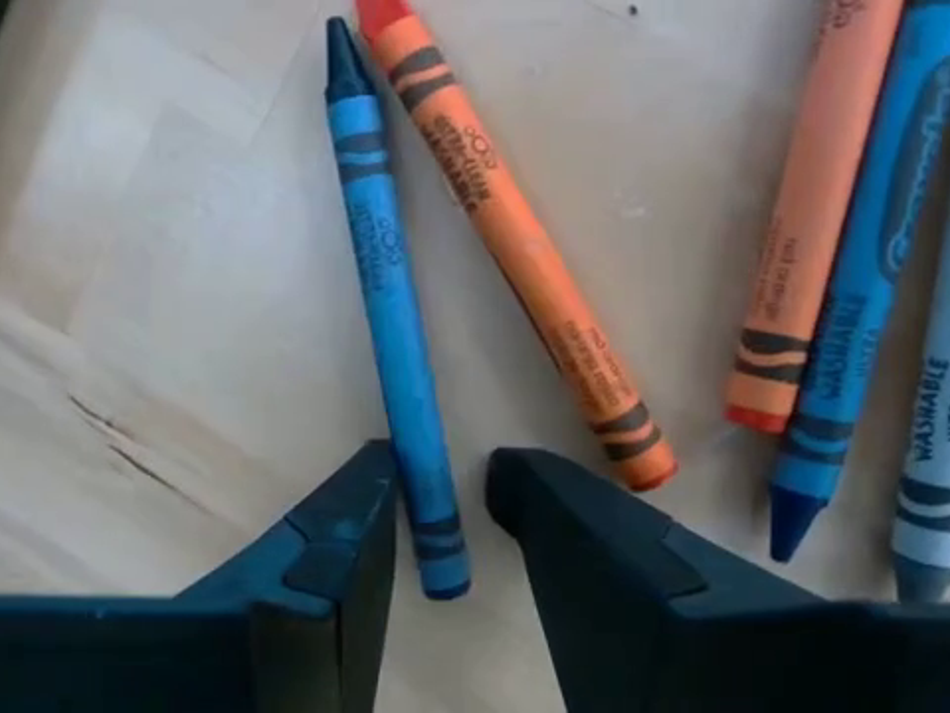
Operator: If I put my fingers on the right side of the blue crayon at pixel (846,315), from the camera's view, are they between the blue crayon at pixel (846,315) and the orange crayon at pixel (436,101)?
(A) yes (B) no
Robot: (B)
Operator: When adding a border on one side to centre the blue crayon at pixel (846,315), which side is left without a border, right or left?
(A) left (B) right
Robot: (A)
